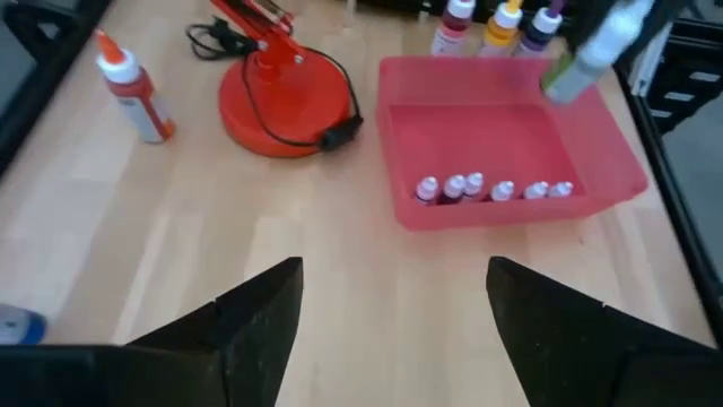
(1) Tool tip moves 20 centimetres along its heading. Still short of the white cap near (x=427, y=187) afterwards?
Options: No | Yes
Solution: Yes
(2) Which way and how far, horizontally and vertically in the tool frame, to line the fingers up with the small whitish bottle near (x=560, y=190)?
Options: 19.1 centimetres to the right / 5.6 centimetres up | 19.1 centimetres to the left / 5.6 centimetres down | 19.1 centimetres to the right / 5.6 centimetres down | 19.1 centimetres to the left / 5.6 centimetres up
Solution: 19.1 centimetres to the right / 5.6 centimetres down
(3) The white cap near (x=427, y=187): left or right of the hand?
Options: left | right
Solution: right
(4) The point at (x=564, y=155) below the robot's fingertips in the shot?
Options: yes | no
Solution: no
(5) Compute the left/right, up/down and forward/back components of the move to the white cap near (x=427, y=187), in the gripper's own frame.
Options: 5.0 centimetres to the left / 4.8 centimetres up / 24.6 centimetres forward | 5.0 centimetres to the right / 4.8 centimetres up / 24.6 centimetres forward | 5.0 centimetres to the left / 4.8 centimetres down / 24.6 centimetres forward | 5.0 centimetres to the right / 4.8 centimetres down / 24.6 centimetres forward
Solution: 5.0 centimetres to the right / 4.8 centimetres down / 24.6 centimetres forward
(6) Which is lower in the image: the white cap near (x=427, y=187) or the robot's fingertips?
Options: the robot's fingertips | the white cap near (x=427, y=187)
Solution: the robot's fingertips
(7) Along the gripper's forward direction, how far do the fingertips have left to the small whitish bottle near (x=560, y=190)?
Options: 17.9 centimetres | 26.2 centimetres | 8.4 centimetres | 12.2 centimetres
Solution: 26.2 centimetres
